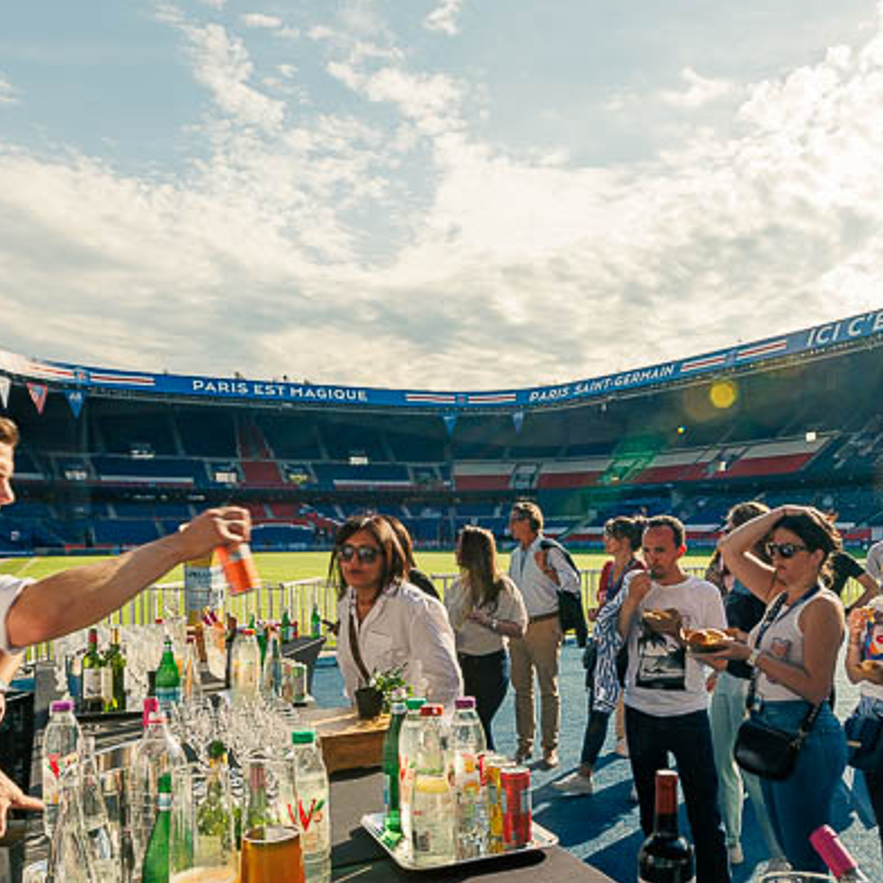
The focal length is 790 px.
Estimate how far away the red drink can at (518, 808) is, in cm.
200.8
